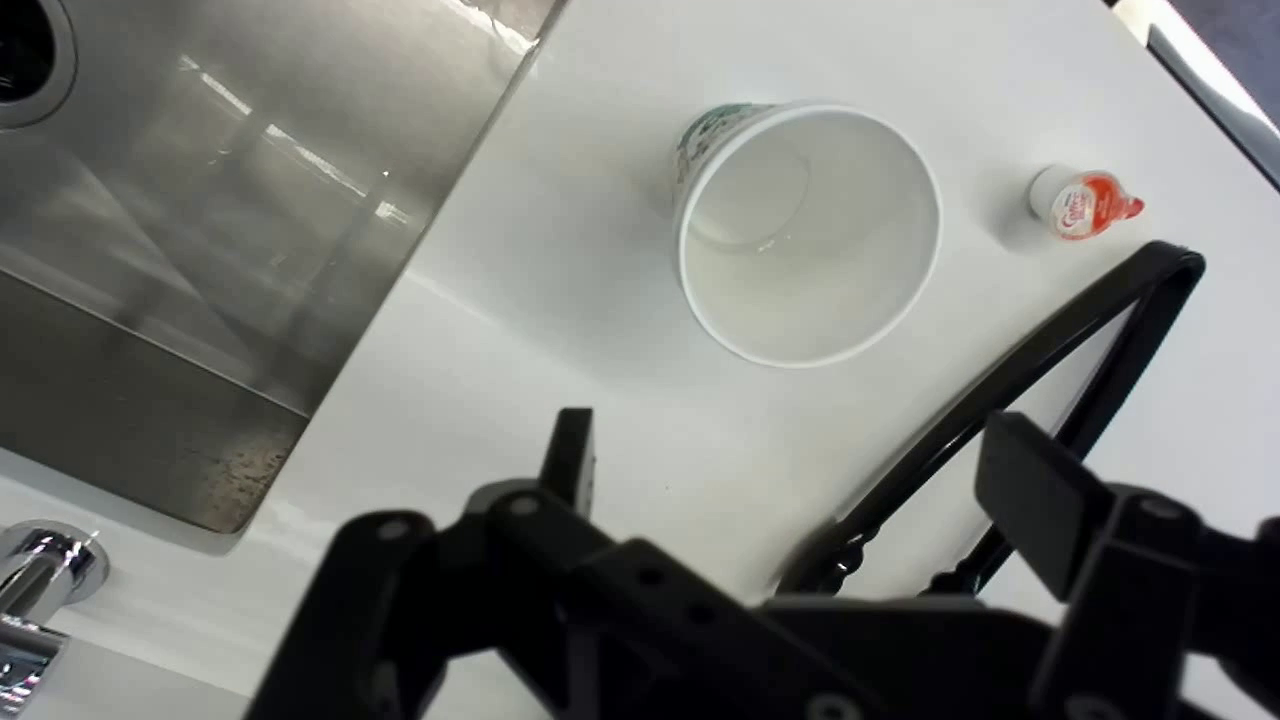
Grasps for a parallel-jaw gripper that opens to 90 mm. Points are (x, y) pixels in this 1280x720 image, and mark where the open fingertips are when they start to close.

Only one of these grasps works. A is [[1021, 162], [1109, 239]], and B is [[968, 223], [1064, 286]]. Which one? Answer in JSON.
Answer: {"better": "A", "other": "misses"}

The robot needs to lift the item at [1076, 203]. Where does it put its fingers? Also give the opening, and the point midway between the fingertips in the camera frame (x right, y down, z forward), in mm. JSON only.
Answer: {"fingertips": [[1038, 250], [1099, 145]], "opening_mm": 55, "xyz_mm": [211, -82, 366]}

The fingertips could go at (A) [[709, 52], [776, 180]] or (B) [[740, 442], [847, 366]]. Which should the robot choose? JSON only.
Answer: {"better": "A", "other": "misses"}

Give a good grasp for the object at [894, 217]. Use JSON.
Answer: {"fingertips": [[846, 181], [911, 128]]}

